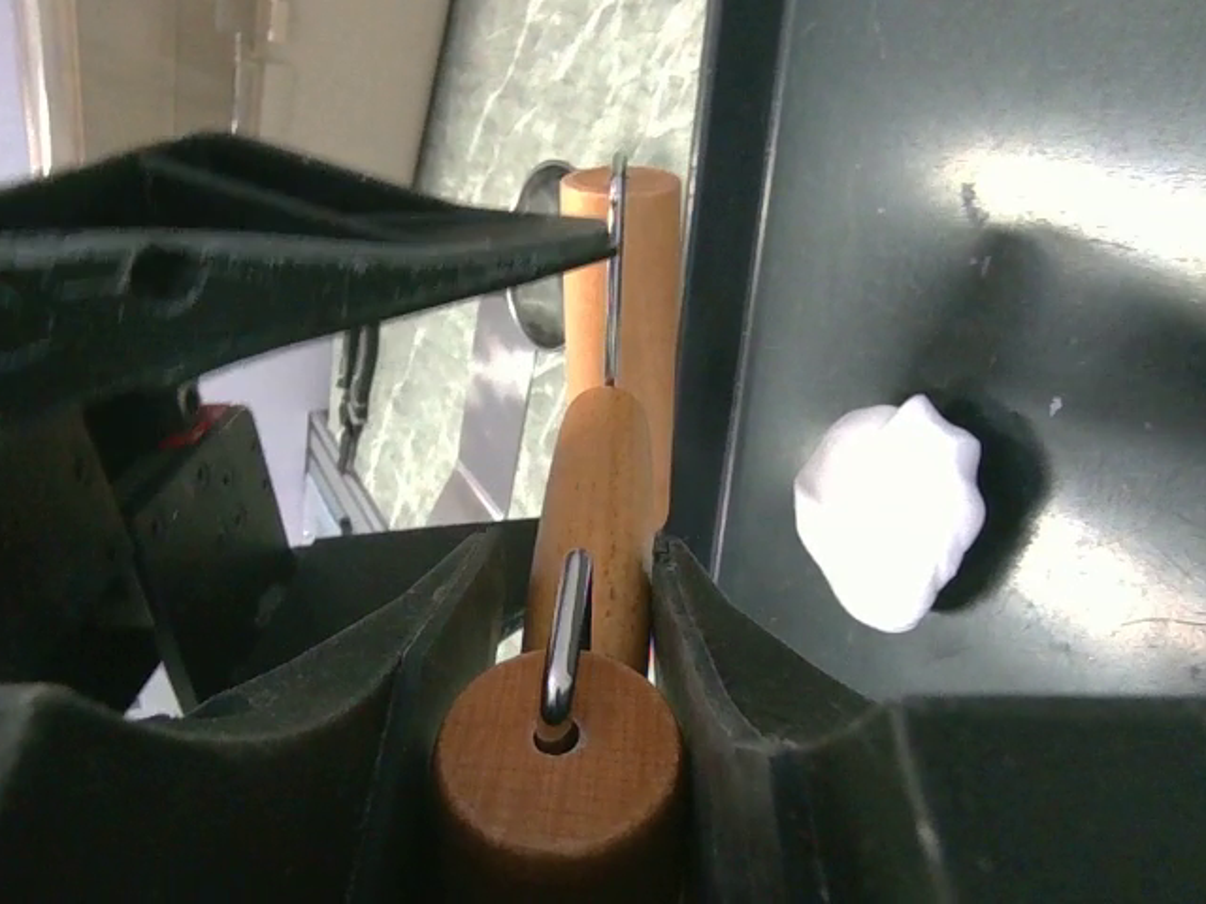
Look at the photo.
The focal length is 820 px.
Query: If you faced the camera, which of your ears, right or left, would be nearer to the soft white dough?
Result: left
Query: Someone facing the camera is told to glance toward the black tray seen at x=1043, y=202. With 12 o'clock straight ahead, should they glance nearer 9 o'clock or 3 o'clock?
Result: 9 o'clock
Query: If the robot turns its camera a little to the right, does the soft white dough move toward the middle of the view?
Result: yes
